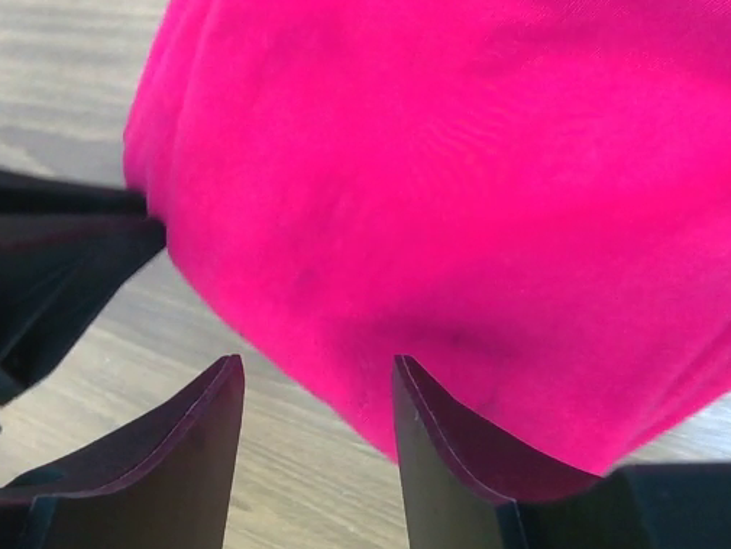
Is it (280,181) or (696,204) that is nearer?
(696,204)

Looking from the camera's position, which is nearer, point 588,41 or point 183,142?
point 588,41

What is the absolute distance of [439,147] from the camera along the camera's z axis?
0.17 metres

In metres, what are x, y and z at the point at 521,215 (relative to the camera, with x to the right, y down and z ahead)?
(0.045, -0.017, 0.166)

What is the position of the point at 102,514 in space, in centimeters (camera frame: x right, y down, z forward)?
(-2.9, 2.7, 6.1)

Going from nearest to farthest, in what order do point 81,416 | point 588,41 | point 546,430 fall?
point 588,41 → point 546,430 → point 81,416

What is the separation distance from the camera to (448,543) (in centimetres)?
7.4

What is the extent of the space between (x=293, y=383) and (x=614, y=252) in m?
0.14

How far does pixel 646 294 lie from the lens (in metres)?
0.16

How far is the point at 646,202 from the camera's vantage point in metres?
0.15

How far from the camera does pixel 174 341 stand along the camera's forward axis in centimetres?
26.9

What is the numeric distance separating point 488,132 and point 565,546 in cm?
13.5

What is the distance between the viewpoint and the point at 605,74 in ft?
0.49

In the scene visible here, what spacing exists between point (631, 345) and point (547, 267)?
32 mm

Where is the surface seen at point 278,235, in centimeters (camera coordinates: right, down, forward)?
(-2.9, -1.3, 18.9)

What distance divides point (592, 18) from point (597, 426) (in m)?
0.11

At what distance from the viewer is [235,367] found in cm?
13.5

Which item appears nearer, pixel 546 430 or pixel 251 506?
pixel 546 430

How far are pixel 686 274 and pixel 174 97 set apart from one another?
0.16 metres

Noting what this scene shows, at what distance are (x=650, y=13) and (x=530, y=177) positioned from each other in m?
0.05

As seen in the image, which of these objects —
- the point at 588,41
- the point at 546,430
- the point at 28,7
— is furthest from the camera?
the point at 28,7

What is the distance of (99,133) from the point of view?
0.26 metres

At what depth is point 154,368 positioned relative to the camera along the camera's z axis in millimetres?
279
